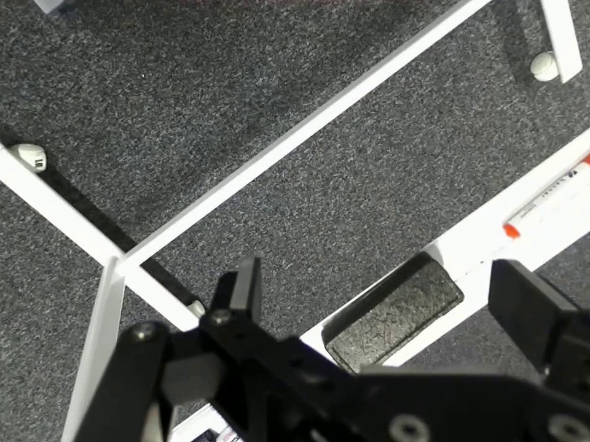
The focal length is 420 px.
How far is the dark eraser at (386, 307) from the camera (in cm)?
36.9
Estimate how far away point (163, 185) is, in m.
1.100
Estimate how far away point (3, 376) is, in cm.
121.1
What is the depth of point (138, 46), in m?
0.951
